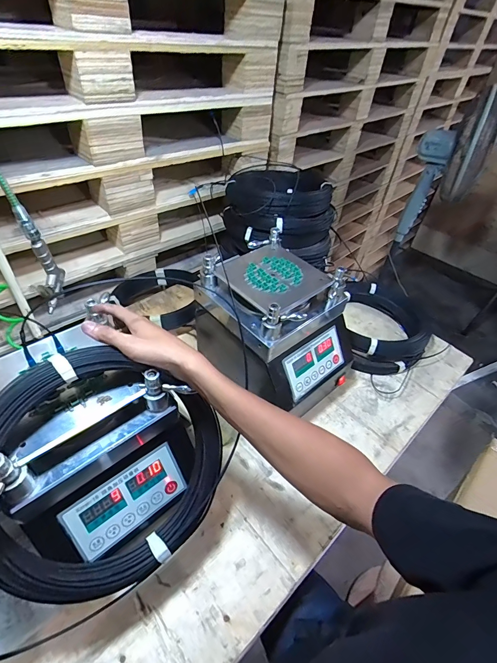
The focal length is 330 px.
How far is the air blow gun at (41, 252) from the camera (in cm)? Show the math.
Edges: (20, 204), (52, 312)
Actual span ≈ 19.6 cm
Span in pixels = sqrt((52 - 20)^2 + (312 - 204)^2) = 113 px
Depth = focal length * actual span / span in pixels = 330 * 19.6 / 113 = 57.2 cm
